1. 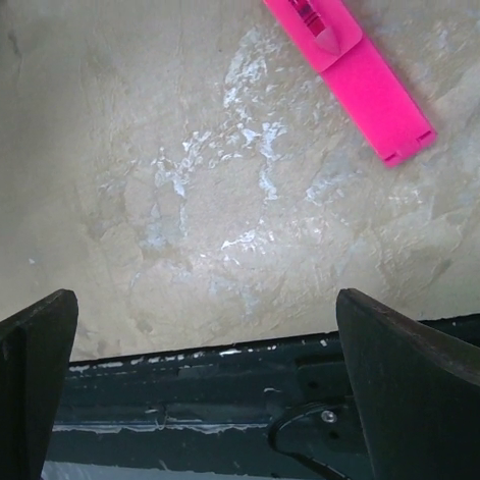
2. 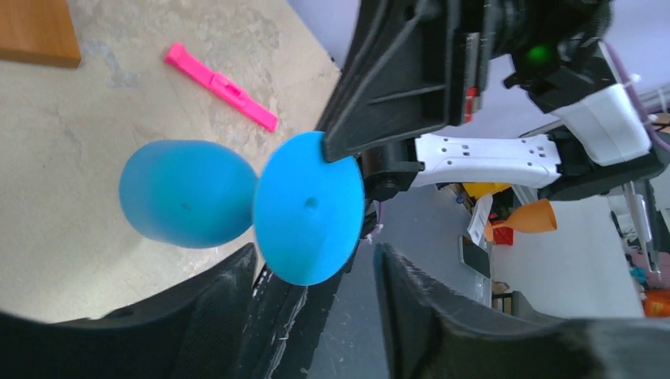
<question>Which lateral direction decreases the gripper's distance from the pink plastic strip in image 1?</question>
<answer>right</answer>
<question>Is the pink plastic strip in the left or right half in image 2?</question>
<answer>left</answer>
